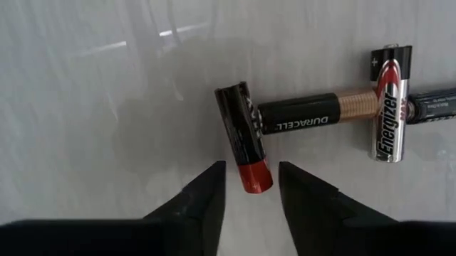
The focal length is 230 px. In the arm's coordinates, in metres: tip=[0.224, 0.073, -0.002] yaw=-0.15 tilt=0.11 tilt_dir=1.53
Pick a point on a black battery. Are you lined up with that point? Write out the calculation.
Black battery: at (241, 128)
Going straight down, the gripper lands at: (252, 168)
Gap right in the image ≈ -0.005 m
Gap up in the image ≈ 0.021 m
Image right, in the arm's axes = (cos(yaw), sin(yaw)) = (cos(-0.15), sin(-0.15)) = (0.989, -0.149)
Image up, in the arm's axes = (-sin(yaw), cos(yaw)) = (0.149, 0.989)
Move = gap right * image right + gap up * image up = -0.005 * (0.989, -0.149) + 0.021 * (0.149, 0.989) = (-0.002, 0.022) m
New position = tip + move = (0.224, 0.073) + (-0.002, 0.022) = (0.222, 0.095) m
Distance to move = sqrt((-0.002)^2 + 0.022^2) = 0.022 m
Lined up (within 0.02 m)? 0.022 >= 0.02, so no
